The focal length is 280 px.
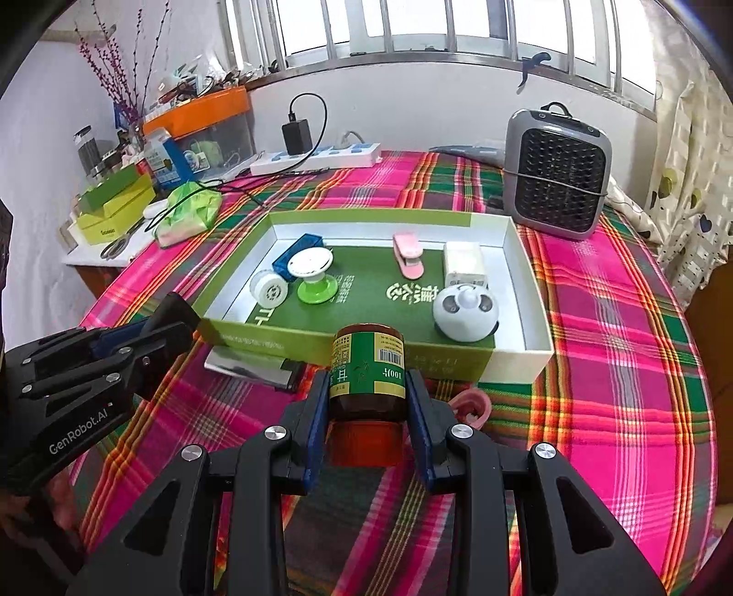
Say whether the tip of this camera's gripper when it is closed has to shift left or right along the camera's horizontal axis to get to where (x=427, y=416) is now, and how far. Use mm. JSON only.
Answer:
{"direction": "right", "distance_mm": 19}

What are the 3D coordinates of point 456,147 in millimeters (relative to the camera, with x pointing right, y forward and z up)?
(169, 436, 293)

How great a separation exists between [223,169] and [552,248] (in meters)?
0.702

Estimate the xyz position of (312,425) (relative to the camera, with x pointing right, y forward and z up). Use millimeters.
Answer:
(-17, 83, -37)

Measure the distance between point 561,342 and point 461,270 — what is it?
0.308 ft

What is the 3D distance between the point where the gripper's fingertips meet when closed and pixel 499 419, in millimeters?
82

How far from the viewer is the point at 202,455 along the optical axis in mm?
63

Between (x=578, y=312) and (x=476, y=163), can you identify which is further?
(x=476, y=163)

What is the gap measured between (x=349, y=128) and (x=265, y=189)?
1.033 ft

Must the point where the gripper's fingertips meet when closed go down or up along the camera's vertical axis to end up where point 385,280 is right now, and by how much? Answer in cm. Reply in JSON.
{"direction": "up", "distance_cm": 5.9}

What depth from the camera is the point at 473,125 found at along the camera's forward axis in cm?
50.2

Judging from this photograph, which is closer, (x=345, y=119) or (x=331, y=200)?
(x=331, y=200)

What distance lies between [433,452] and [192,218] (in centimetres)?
39.7

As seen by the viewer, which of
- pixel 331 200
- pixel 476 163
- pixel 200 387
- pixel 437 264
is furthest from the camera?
pixel 476 163

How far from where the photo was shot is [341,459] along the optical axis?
0.091 metres

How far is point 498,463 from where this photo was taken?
0.203ft

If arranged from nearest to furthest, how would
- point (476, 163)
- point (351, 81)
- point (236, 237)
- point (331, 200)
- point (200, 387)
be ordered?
point (200, 387) → point (236, 237) → point (331, 200) → point (476, 163) → point (351, 81)

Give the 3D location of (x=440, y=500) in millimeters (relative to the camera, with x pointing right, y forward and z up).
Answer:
(39, 115, -98)

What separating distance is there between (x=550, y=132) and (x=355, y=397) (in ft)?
0.904

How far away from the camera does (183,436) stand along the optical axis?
149mm

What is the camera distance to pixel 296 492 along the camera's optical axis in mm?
65

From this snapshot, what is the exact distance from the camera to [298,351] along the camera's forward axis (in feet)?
0.560

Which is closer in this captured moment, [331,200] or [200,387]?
[200,387]

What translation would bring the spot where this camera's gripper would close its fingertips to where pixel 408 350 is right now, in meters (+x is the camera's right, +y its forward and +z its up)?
(0.022, 0.016, 0.015)

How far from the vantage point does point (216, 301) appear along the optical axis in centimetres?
20.8

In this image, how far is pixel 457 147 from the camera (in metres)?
0.434
